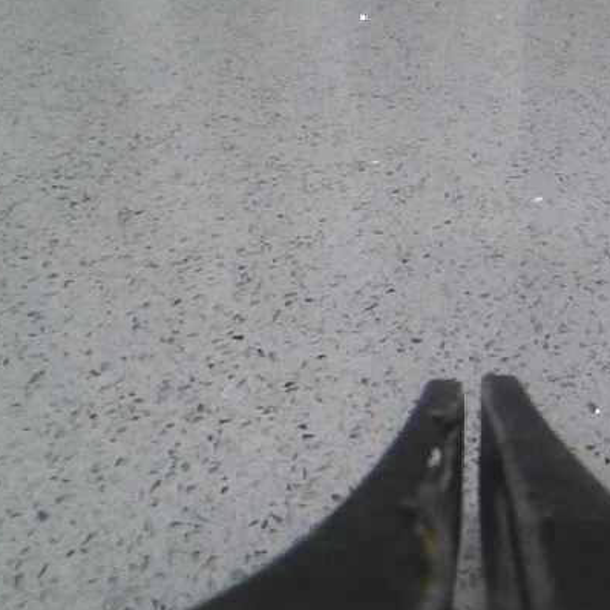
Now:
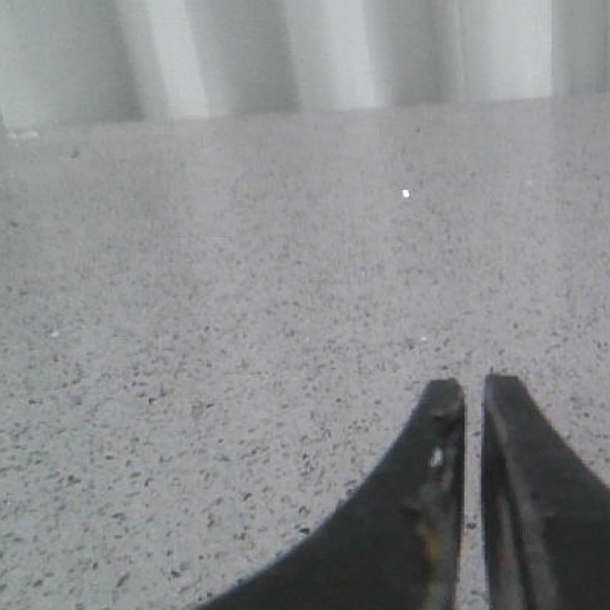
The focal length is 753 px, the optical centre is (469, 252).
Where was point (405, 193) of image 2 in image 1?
[362, 17]
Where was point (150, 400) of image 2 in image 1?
[72, 204]
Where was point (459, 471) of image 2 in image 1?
on the gripper
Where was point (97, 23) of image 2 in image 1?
out of view
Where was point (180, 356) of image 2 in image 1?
[106, 162]
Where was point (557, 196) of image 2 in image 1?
[526, 31]
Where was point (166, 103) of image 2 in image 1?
out of view
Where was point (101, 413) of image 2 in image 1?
[17, 213]
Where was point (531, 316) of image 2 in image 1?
[491, 146]
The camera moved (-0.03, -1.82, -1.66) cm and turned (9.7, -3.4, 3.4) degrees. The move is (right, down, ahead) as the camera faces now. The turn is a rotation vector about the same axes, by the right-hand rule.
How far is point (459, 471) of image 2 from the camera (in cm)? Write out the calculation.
In image 1: it moves with the camera, so can't triangulate
Depth ≈ 8.7 cm
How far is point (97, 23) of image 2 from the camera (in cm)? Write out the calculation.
In image 1: out of view, so can't triangulate
Depth ≈ 60.9 cm
